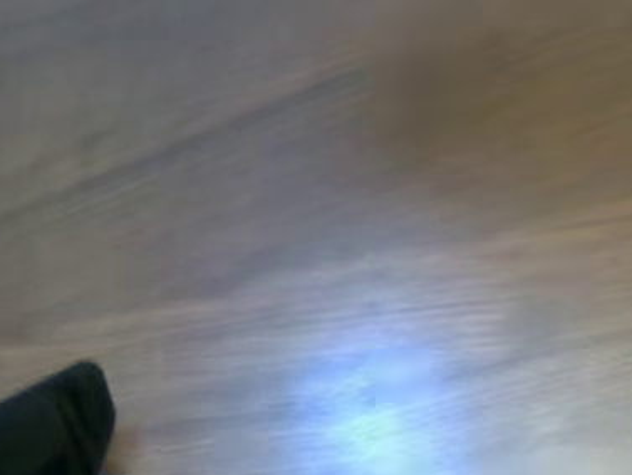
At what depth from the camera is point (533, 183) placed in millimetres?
324

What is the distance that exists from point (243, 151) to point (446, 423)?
0.697ft

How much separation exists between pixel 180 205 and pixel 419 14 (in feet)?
0.65

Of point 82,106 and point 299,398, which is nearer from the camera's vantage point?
point 299,398

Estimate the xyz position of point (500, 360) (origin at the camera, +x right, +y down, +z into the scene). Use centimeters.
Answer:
(11.1, 7.4, 32.1)

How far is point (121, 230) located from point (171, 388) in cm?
10.8

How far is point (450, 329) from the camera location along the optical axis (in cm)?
32.8

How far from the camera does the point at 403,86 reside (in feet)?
1.13

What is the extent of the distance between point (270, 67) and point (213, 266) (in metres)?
0.13

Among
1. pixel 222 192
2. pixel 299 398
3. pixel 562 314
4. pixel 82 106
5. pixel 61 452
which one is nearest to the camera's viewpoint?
pixel 61 452

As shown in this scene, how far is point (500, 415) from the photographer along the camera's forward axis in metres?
0.32

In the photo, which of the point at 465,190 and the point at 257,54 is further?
the point at 257,54

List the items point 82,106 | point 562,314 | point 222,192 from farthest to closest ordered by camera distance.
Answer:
1. point 82,106
2. point 222,192
3. point 562,314

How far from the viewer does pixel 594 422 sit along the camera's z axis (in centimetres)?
30.7

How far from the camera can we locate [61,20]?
39.7 centimetres

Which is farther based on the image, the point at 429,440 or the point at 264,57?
the point at 264,57

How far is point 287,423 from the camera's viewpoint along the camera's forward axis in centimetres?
34.4

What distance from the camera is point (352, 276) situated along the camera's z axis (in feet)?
1.12

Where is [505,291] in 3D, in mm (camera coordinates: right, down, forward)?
(115, 33, 323)

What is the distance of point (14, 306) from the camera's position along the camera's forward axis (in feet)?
1.28

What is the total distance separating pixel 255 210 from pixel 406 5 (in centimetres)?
16.4

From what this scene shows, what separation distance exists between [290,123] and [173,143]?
3.16 inches

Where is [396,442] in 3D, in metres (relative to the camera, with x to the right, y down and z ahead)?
(0.049, 0.123, 0.329)
